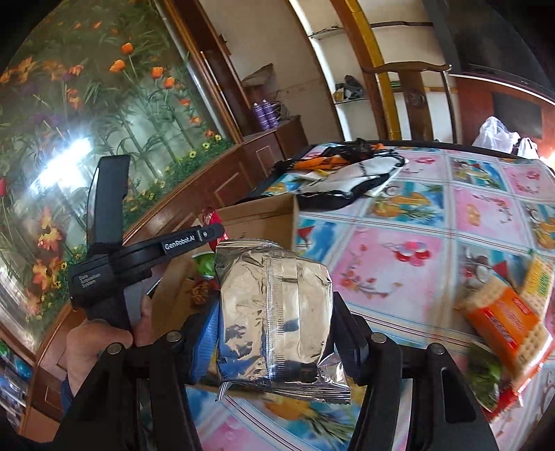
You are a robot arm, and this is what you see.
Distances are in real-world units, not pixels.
The spot at (132,89) lies at a distance from the spot at (171,216) of about 31 inches.
The spot at (280,89) lies at a distance from the spot at (128,99) of about 46 inches.
The spot at (217,235) lies at a distance from the spot at (404,240) of about 9 inches.
Measured from the camera, the spot at (305,376) is 3 inches away.
The estimated depth of the spot at (404,240) from the camera is 10 inches.
The picture puts the spot at (128,99) at a depth of 29 inches.
Between the spot at (280,89) and the spot at (171,216), the object deeper in the scene is the spot at (280,89).
